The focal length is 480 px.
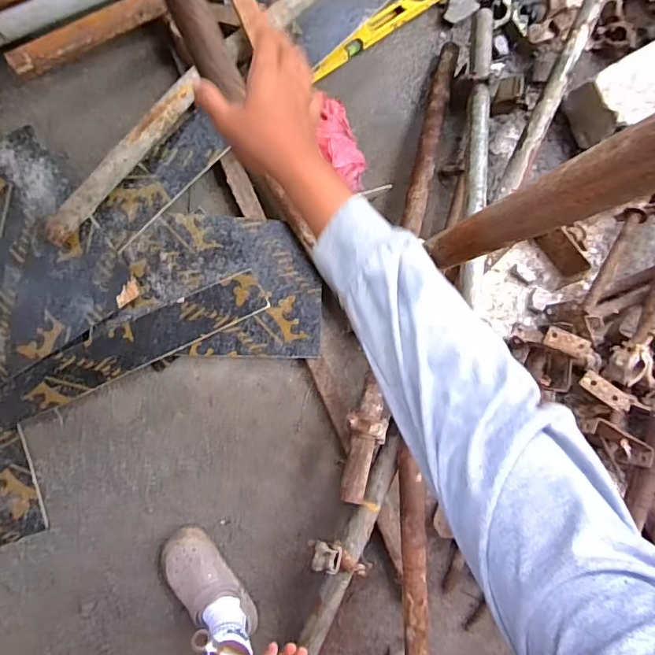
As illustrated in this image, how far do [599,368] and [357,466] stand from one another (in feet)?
2.153

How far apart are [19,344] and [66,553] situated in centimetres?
43.7

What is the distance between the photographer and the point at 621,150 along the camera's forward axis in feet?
1.035

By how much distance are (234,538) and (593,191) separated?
0.976m

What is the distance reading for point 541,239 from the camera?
1189 millimetres

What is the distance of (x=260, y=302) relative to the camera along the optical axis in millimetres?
1046

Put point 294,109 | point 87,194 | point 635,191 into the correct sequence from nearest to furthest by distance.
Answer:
point 635,191 < point 294,109 < point 87,194

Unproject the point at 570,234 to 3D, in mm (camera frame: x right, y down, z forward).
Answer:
(572, -218, 1130)

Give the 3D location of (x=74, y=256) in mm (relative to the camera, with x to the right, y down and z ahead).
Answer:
(-521, -147, 988)

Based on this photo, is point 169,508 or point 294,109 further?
point 169,508

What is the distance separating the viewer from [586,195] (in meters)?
0.353

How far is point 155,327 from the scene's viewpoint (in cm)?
101.2

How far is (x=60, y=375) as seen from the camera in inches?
38.55

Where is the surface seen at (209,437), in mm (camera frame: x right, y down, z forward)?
(-259, 242, 1057)

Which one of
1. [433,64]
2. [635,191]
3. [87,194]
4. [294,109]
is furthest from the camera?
[433,64]

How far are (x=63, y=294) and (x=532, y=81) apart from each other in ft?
4.019

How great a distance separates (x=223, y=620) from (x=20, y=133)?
3.502 ft

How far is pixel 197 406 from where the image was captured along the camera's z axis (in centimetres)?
105.4

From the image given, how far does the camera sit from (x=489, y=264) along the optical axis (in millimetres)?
1173

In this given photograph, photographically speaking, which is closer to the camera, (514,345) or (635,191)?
(635,191)

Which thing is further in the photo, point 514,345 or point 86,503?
point 514,345

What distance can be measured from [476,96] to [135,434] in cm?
103.7

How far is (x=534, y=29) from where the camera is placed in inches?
47.80
